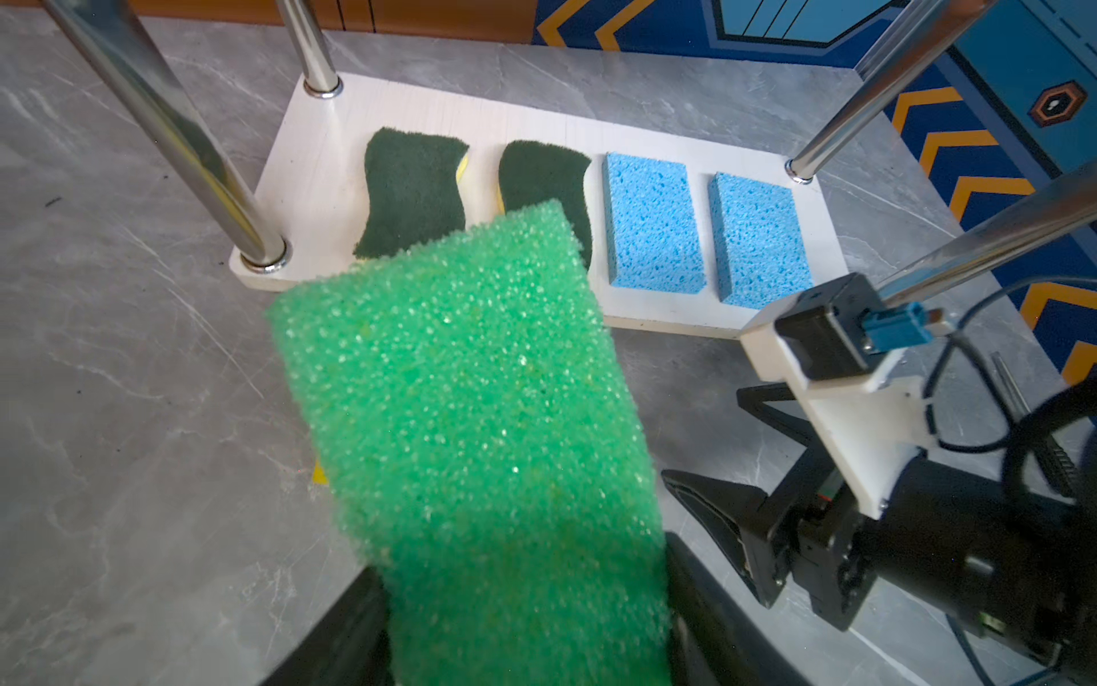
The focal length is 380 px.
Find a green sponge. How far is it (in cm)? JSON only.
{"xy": [413, 163], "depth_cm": 28.2}
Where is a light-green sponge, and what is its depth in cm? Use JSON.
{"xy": [463, 396], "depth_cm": 8.1}
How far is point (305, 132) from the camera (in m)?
0.31
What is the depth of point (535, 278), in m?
0.09
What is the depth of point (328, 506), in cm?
27.1
